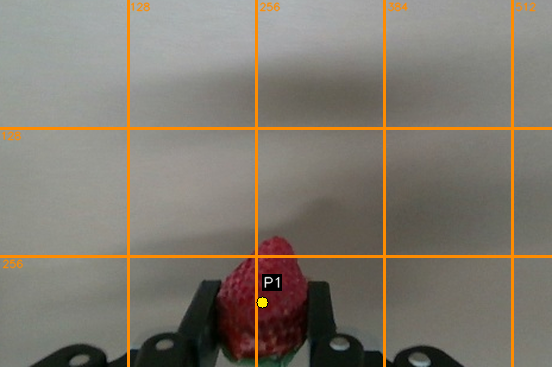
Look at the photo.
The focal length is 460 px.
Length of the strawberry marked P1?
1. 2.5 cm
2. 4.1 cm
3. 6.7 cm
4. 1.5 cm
2
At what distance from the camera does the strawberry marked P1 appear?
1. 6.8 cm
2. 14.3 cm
2
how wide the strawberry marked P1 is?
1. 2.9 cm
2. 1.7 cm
1
